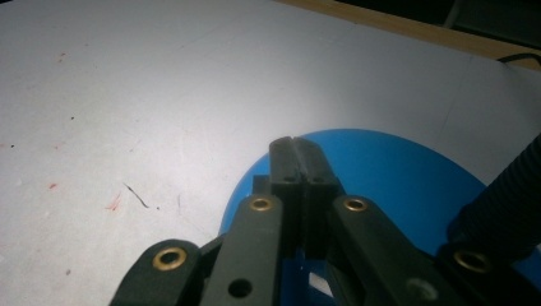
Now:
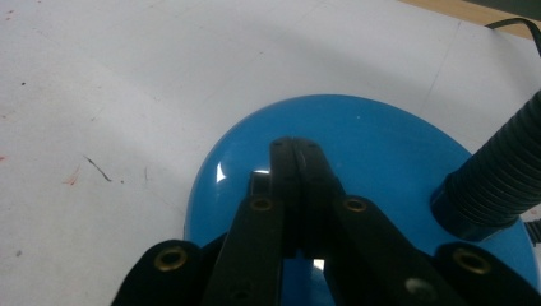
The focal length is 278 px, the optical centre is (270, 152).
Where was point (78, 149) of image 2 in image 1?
[119, 177]
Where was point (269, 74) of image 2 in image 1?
[290, 108]
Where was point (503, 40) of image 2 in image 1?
[515, 73]
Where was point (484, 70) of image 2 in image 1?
[497, 103]
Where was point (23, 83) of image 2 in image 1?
[72, 117]
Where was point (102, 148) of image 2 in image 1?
[140, 177]
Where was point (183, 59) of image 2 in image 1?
[211, 94]
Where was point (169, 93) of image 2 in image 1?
[199, 126]
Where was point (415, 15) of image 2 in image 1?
[427, 51]
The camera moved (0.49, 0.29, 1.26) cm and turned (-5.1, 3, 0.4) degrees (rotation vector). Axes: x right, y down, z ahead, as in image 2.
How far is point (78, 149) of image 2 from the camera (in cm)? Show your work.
In image 1: (119, 177)
Lens distortion: small
Corrected for the turn = (119, 177) rotated by (5.1, -3, -0.4) degrees = (100, 154)
Disparity in x = 100 − 78 = 22 px
Pixels from centre = 100 − 270 = -170 px
Depth = (focal length × move right − pixels from centre × move ahead) / disparity = (278 × 0.49 − (-170) × 1.26) / 22 = (136.22 − (-214.2)) / 22 = 350.42 / 22 = 15.9 cm
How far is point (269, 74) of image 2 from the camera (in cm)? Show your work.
In image 1: (290, 108)
Lens distortion: small
Corrected for the turn = (290, 108) rotated by (5.1, -3, -0.4) degrees = (275, 82)
Disparity in y = 82 − 74 = 8 px, too small to triangulate
Depth by eye ≈ 19.9 cm
